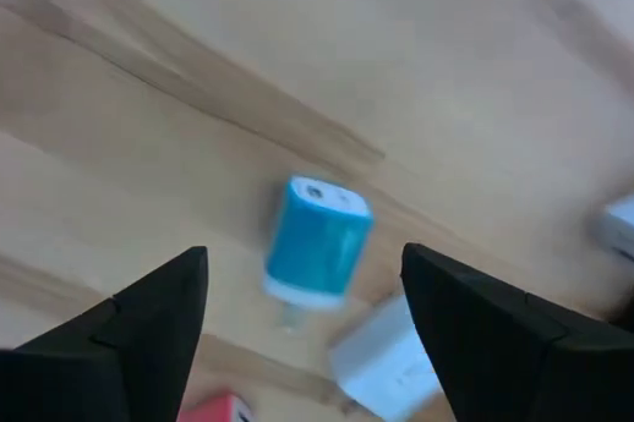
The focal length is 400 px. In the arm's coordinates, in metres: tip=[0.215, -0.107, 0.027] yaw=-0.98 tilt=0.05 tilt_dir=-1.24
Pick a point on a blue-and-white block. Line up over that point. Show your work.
Blue-and-white block: pixel (313, 241)
Going straight down, the gripper lands at: (303, 226)
Gap right in the image ≈ 0.004 m
Gap up in the image ≈ -0.005 m
Image right, in the arm's axes = (cos(yaw), sin(yaw)) = (cos(-0.98), sin(-0.98)) = (0.557, -0.830)
Image up, in the arm's axes = (-sin(yaw), cos(yaw)) = (0.830, 0.557)
Move = gap right × image right + gap up × image up = 0.004 × (0.557, -0.830) + (-0.005) × (0.830, 0.557) = (-0.002, -0.006) m
Target = tip + move = (0.215, -0.107) + (-0.002, -0.006) = (0.213, -0.113) m
Length of the move = √((-0.002)² + (-0.006)²) = 0.006 m
Lined up before the move (within 0.02 m)? 0.006 < 0.02, so yes
